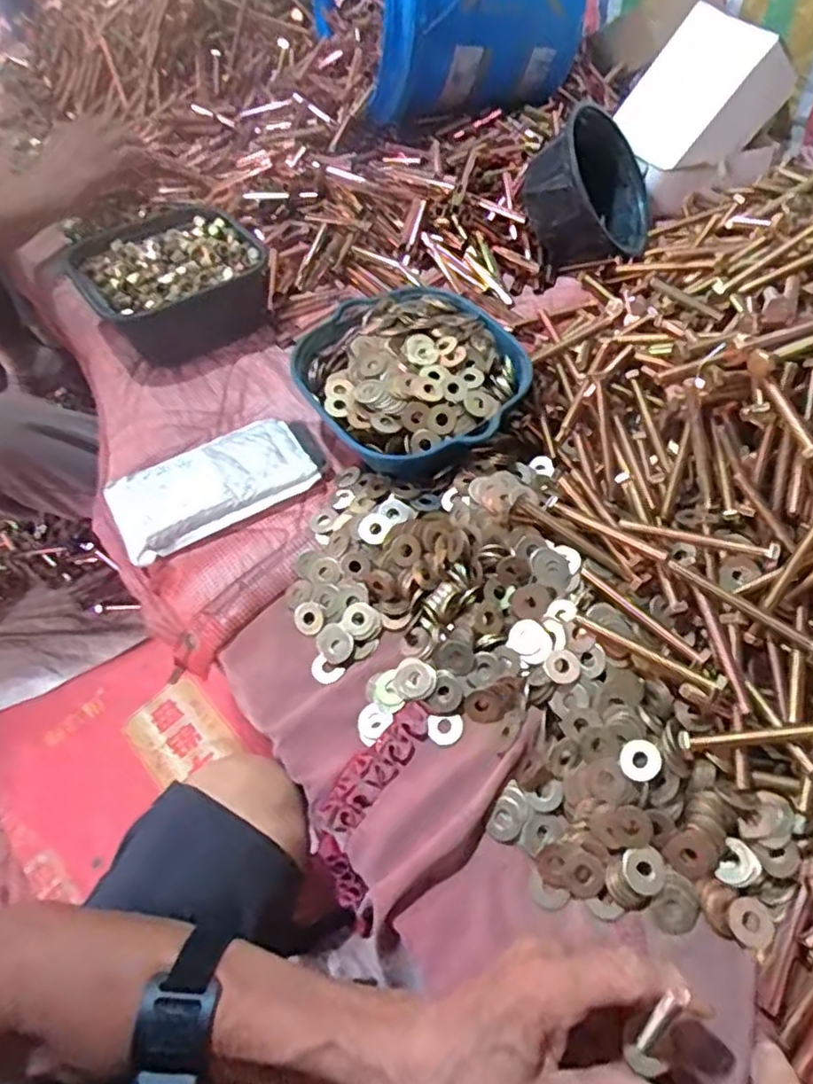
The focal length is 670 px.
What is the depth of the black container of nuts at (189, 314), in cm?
69.1
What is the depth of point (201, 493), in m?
0.566
